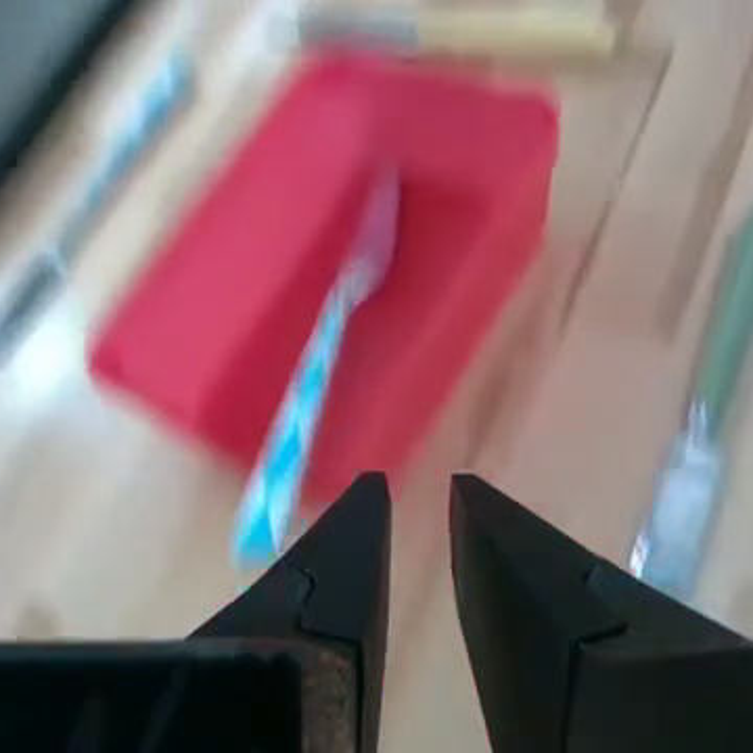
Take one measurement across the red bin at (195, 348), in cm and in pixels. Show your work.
Actual span: about 13.4 cm
Edges: (220, 176), (481, 338)
Span in the image = sqrt((481 - 220)^2 + (338 - 176)^2) = 307 px
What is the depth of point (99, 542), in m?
0.309
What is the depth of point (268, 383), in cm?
31.7
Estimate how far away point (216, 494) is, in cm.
30.2
